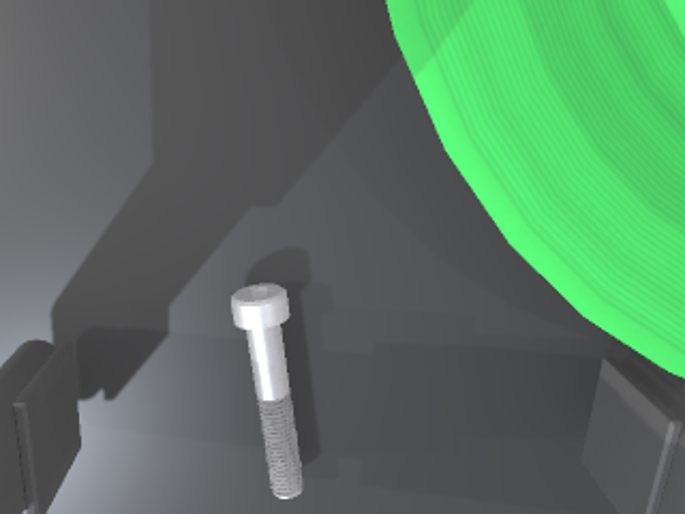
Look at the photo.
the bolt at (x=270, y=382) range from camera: 103 millimeters
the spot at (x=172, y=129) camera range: 97 millimeters
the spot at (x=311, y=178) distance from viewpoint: 101 millimeters
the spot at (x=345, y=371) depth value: 111 millimeters
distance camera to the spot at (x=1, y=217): 98 millimeters
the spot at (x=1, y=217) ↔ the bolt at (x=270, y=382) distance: 53 millimeters
